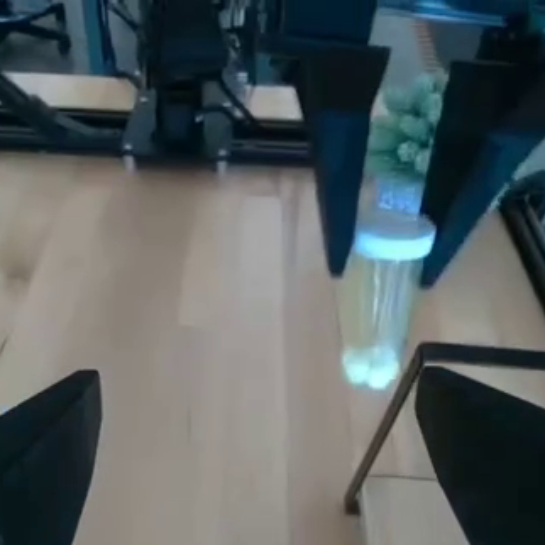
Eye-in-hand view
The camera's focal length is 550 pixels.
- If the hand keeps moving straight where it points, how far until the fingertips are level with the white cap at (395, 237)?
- Approximately 0.073 m.
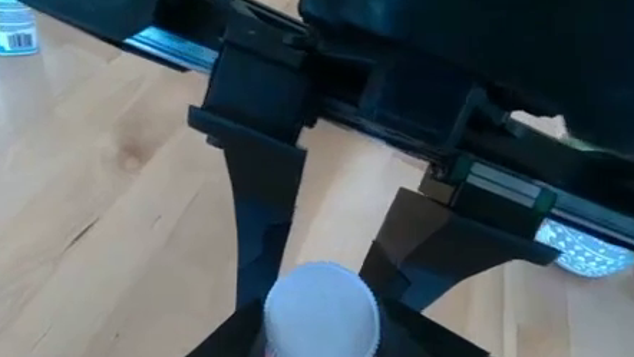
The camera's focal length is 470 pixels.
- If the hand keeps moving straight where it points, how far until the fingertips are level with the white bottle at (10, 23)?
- Approximately 0.332 m.
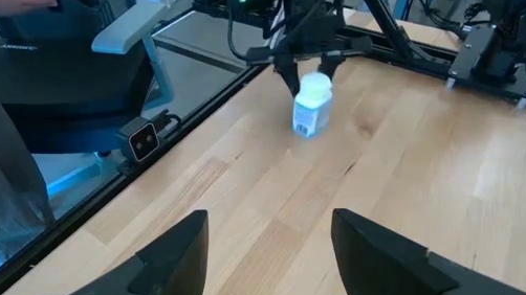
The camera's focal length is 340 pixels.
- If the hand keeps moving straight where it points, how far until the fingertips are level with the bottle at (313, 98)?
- Approximately 0.378 m.
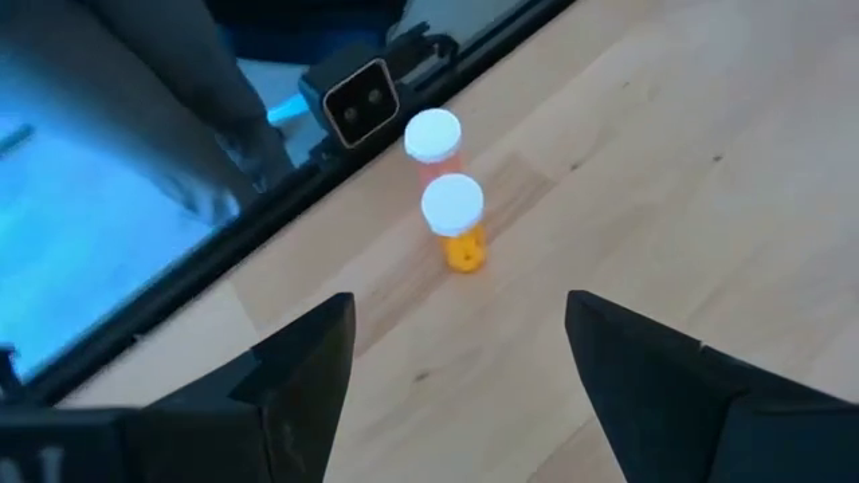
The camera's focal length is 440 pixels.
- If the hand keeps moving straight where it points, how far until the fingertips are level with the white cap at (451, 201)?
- Approximately 0.084 m.
